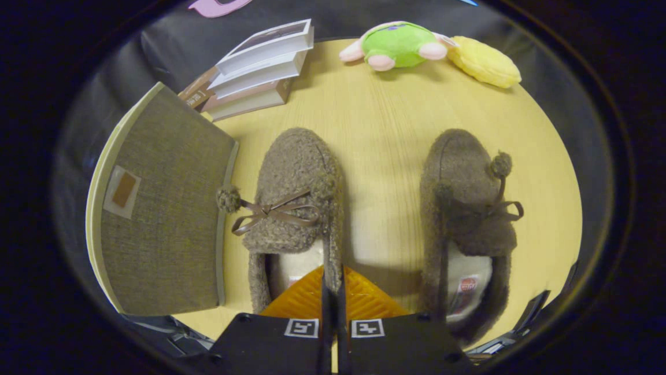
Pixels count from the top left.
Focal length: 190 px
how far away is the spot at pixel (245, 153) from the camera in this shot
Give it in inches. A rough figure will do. 10
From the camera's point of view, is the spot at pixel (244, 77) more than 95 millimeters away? Yes
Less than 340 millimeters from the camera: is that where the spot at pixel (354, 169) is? Yes
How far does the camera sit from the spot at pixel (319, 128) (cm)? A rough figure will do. 26
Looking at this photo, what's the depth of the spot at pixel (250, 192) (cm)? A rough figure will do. 23
